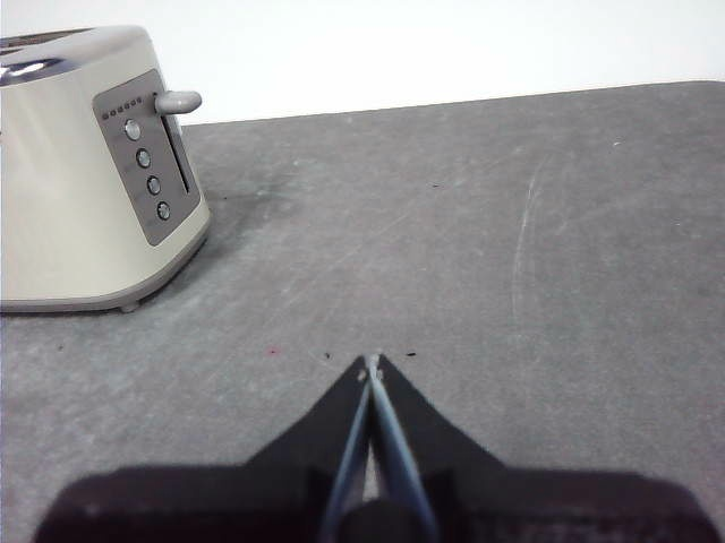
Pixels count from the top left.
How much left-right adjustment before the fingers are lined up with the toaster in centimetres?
Left by 17.6 cm.
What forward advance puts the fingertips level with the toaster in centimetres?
Roughly 22.9 cm.
